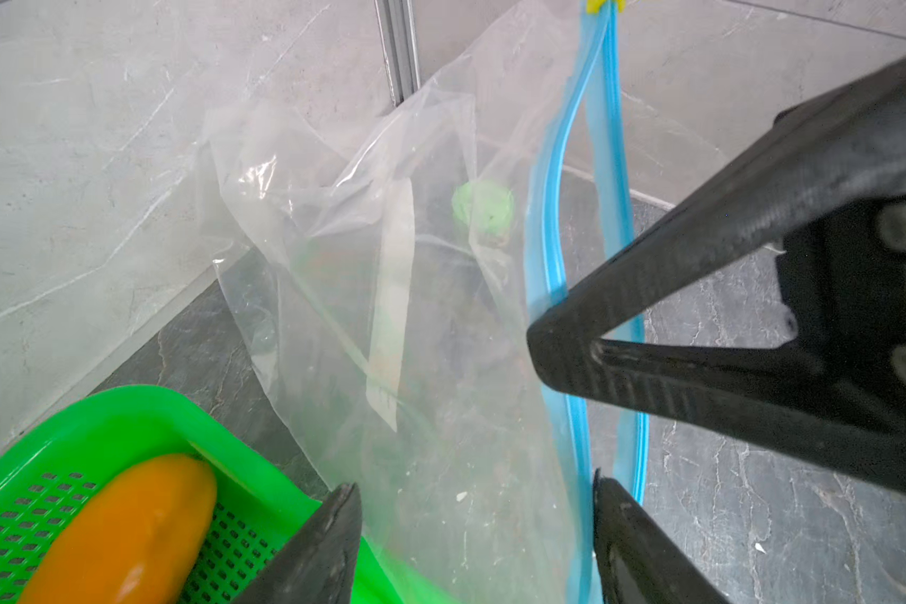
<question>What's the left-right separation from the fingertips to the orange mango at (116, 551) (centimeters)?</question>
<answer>left 20.9</answer>
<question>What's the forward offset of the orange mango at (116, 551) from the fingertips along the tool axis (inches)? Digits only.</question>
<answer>2.4</answer>
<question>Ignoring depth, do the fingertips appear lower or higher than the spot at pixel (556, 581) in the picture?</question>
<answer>higher</answer>
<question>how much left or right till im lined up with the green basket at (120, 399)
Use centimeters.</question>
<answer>left 22.2</answer>
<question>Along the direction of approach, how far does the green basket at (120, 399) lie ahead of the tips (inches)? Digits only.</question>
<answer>4.4</answer>
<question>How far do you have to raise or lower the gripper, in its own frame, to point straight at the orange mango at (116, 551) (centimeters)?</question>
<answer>down 12.5</answer>
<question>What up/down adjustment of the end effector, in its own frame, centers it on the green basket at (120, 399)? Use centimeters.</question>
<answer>down 6.2</answer>
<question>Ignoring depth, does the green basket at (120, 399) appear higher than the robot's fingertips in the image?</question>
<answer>yes</answer>
